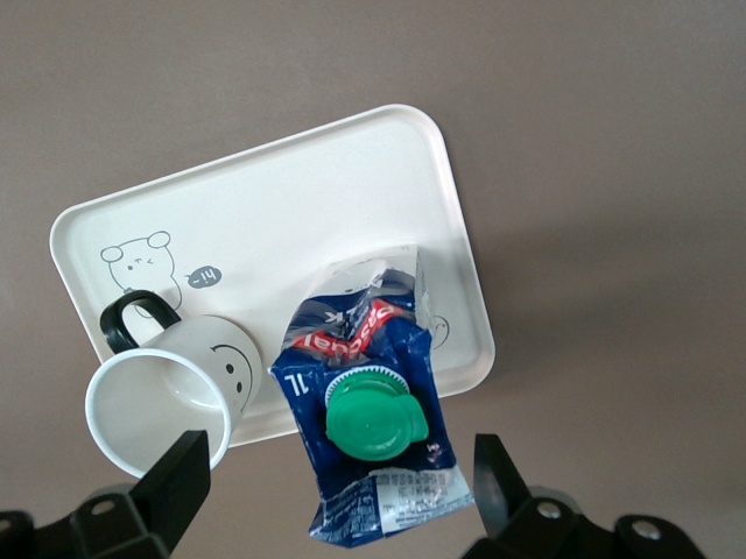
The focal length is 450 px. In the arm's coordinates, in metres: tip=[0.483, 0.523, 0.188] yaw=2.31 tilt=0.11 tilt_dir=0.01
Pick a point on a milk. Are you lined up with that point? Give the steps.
Milk: pixel (371, 414)
Spot straight below the gripper: (346, 445)
Error right in the picture ≈ 0.010 m
Error up in the picture ≈ 0.017 m
Picture right, in the arm's axes = (cos(yaw), sin(yaw)) = (cos(2.31), sin(2.31)) = (-0.674, 0.739)
Picture up, in the arm's axes = (-sin(yaw), cos(yaw)) = (-0.739, -0.674)
Move = error right × picture right + error up × picture up = 0.010 × (-0.674, 0.739) + 0.017 × (-0.739, -0.674) = (-0.019, -0.004) m
Target = tip + move = (0.483, 0.523) + (-0.019, -0.004) = (0.464, 0.519) m
Distance to move = √((-0.019)² + (-0.004)²) = 0.019 m
Lined up (within 0.02 m)? 0.019 < 0.02, so yes
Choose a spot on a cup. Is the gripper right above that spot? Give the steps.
Cup: pixel (163, 390)
Spot straight below the gripper: (346, 445)
Error right in the picture ≈ -0.173 m
Error up in the picture ≈ -0.065 m, ignoring height (the point only appears above the landing spot because of the viewpoint)
Picture right, in the arm's axes = (cos(yaw), sin(yaw)) = (cos(2.31), sin(2.31)) = (-0.674, 0.739)
Picture up, in the arm's axes = (-sin(yaw), cos(yaw)) = (-0.739, -0.674)
Move = error right × picture right + error up × picture up = -0.173 × (-0.674, 0.739) + (-0.065) × (-0.739, -0.674) = (0.165, -0.084) m
Target = tip + move = (0.483, 0.523) + (0.165, -0.084) = (0.648, 0.439) m
Distance to move = √(0.165² + (-0.084)²) = 0.185 m
Lined up (within 0.02 m)? 0.185 ≥ 0.02, so no
